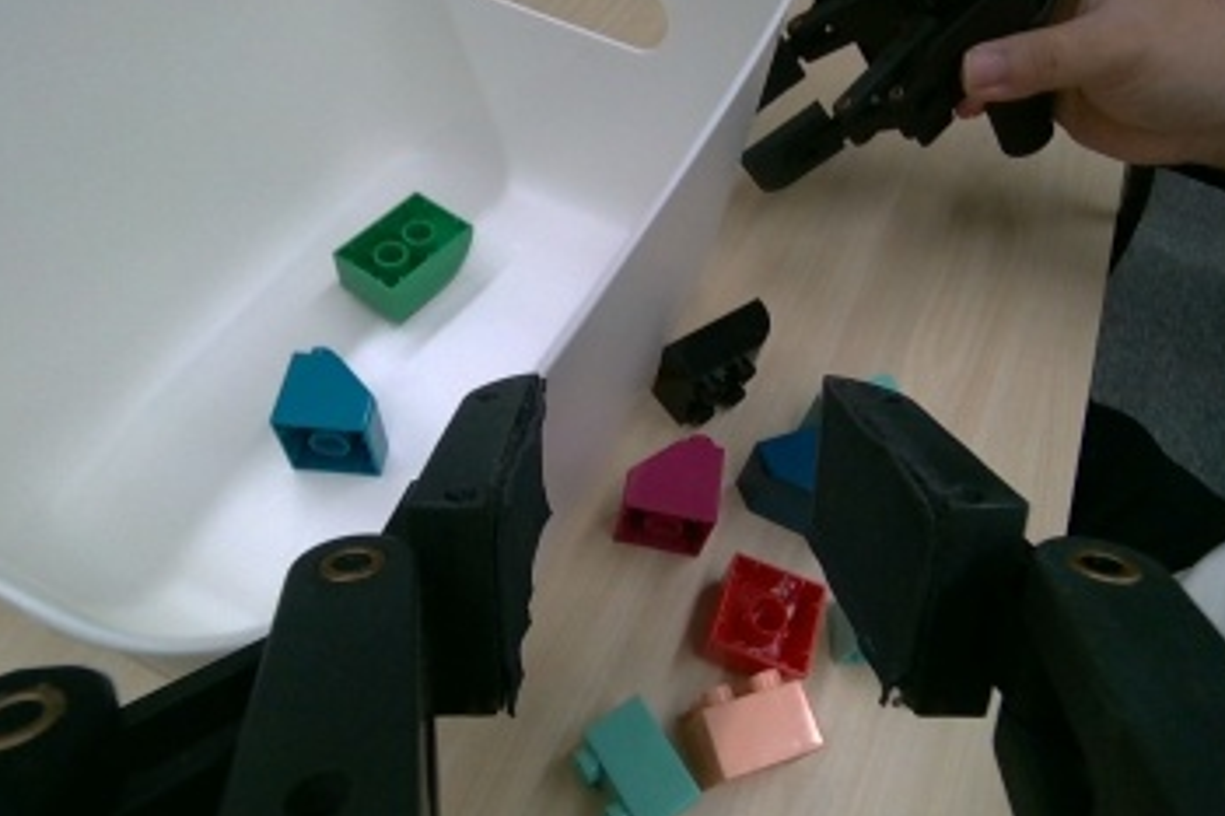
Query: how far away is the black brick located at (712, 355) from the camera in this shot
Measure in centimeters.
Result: Its depth is about 28.4 centimeters.
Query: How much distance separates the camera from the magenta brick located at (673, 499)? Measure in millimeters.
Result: Around 251 millimeters.
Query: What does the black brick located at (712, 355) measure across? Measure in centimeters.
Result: 4.6 centimeters wide.
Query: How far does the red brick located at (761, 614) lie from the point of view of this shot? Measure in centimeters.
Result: Its depth is about 25.1 centimeters.
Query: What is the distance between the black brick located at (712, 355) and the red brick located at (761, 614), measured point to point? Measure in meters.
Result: approx 0.094 meters
